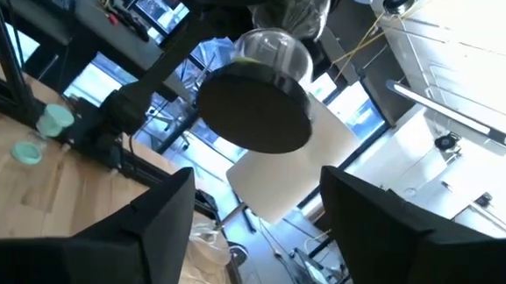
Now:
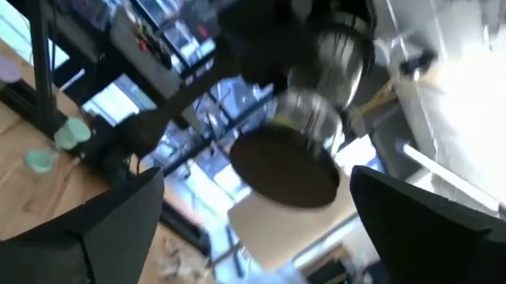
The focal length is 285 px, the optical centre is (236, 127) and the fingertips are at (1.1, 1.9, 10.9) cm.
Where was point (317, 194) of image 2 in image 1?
[296, 134]
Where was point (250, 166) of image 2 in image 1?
[219, 116]
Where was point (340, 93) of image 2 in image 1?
[310, 26]
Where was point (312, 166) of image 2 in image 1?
[285, 103]
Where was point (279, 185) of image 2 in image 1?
[251, 133]
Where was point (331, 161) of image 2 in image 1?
[303, 93]
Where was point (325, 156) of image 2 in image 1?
[297, 88]
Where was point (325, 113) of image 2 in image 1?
[292, 45]
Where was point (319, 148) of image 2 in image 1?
[290, 82]
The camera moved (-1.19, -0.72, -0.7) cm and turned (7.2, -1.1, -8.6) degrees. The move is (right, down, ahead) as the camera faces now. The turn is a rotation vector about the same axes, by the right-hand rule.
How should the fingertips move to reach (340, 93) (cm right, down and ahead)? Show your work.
In image 1: (310, 26)
Lens distortion: small
Corrected for the turn = (310, 26) rotated by (-7.2, 1.1, 8.6) degrees = (325, 76)
Disparity in y = 76 − 93 = -17 px
Pixels from centre = 76 − 127 = -51 px
Depth = (focal length × move down − pixels from centre × move ahead) ÷ disparity = (285 × (-0.72) − (-51) × (-0.7)) ÷ (-17) = (-205.2 − 35.7) ÷ (-17) = -240.9 ÷ (-17) = 14.2 cm
Right of the camera = (x − centre x) × depth ÷ focal length = (340 − 236) × 14.2 ÷ 285 = 5.2 cm
Down from the camera = (y − centre y) × depth ÷ focal length = (93 − 127) × 14.2 ÷ 285 = -1.7 cm
Offset = (right, down, depth) − fingertips = (5.2, -1.7, 14.2) − (1.1, 1.9, 10.9) = (4.1, -3.6, 3.3) cm
Would the fingertips close on that exact spot? no
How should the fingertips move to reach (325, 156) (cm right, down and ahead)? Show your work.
In image 1: (297, 88)
Lens distortion: small
Corrected for the turn = (297, 88) rotated by (-7.2, 1.1, 8.6) degrees = (305, 134)
Disparity in y = 134 − 156 = -22 px
Pixels from centre = 134 − 127 = 7 px
Depth = (focal length × move down − pixels from centre × move ahead) ÷ disparity = (285 × (-0.72) − 7 × (-0.7)) ÷ (-22) = (-205.2 − (-4.9)) ÷ (-22) = -200.3 ÷ (-22) = 9.1 cm
Right of the camera = (x − centre x) × depth ÷ focal length = (325 − 236) × 9.1 ÷ 285 = 2.8 cm
Down from the camera = (y − centre y) × depth ÷ focal length = (156 − 127) × 9.1 ÷ 285 = 0.9 cm
Offset = (right, down, depth) − fingertips = (2.8, 0.9, 9.1) − (1.1, 1.9, 10.9) = (1.7, -1.0, -1.8) cm
Would the fingertips close on that exact spot? maybe
